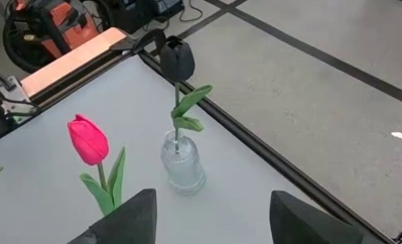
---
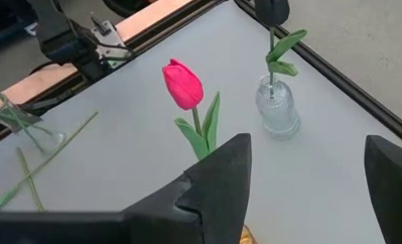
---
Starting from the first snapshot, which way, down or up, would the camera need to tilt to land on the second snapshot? down
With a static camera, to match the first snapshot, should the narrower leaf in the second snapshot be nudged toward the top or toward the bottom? toward the bottom
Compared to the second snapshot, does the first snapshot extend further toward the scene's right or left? right
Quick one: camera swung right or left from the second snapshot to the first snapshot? right
